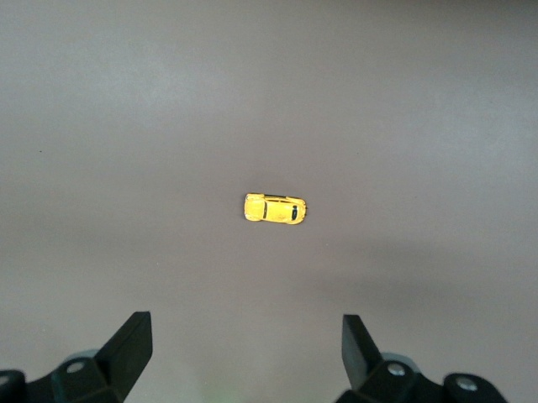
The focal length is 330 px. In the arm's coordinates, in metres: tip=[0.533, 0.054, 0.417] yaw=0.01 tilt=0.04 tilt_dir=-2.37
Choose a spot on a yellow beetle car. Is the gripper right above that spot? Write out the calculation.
Yellow beetle car: at (262, 207)
Going straight down, the gripper lands at: (269, 204)
Error right in the image ~ -0.012 m
Error up in the image ~ -0.006 m
Image right, in the arm's axes = (cos(yaw), sin(yaw)) = (cos(0.01), sin(0.01)) = (1.000, 0.010)
Image up, in the arm's axes = (-sin(yaw), cos(yaw)) = (-0.010, 1.000)
Move = error right * image right + error up * image up = -0.012 * (1.000, 0.010) + (-0.006) * (-0.010, 1.000) = (-0.012, -0.006) m
Target = tip + move = (0.533, 0.054) + (-0.012, -0.006) = (0.521, 0.048) m
Distance to move = sqrt((-0.012)**2 + (-0.006)**2) = 0.013 m
Lined up (within 0.02 m)? 0.013 < 0.02, so yes
